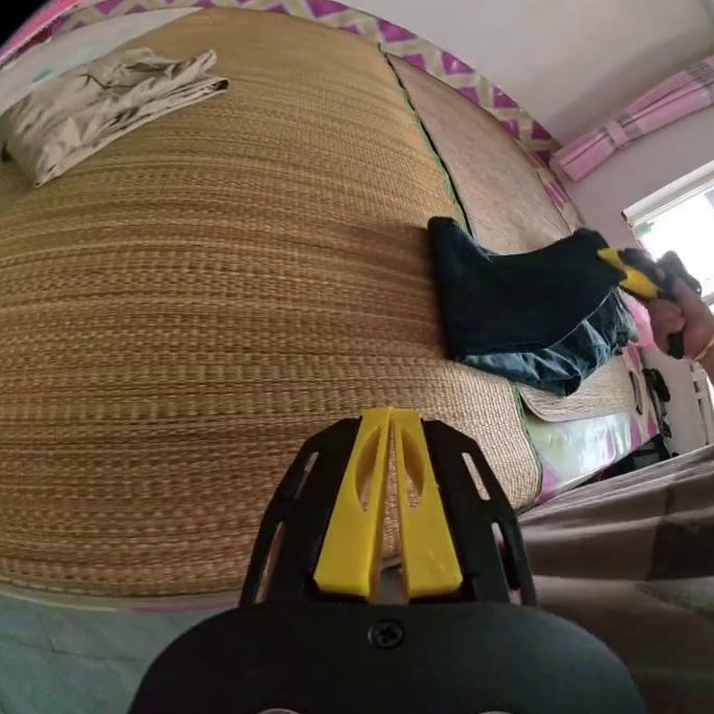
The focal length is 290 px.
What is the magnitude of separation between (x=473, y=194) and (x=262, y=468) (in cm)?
80.0

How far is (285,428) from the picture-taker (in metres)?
0.264

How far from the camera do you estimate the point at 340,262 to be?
37.3 centimetres

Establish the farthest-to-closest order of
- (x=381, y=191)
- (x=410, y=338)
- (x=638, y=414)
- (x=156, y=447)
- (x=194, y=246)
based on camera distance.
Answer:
(x=638, y=414) > (x=381, y=191) > (x=410, y=338) > (x=194, y=246) > (x=156, y=447)

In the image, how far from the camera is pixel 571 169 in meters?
1.613

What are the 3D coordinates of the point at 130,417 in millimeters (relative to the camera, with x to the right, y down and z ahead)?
(-196, 42, 210)

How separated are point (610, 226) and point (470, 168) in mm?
1575

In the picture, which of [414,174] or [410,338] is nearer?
[410,338]

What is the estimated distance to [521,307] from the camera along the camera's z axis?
1.257ft

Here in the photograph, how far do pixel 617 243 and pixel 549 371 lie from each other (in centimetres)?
185.4

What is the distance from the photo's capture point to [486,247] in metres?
0.593

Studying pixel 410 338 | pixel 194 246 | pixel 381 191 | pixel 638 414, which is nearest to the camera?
pixel 194 246

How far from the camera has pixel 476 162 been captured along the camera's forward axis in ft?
2.818

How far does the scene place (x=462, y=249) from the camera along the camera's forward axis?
441 millimetres

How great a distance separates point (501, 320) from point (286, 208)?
335 mm

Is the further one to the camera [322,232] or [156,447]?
[322,232]

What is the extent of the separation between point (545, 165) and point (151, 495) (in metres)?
2.789

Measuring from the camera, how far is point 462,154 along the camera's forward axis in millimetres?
817

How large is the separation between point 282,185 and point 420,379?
1.083 feet

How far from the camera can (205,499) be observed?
0.687 feet

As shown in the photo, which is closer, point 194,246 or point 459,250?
point 194,246

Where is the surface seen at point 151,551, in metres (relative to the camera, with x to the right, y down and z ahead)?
(-0.172, 0.143, 0.171)

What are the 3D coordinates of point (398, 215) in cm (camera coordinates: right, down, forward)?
(6.3, -23.9, 46.8)
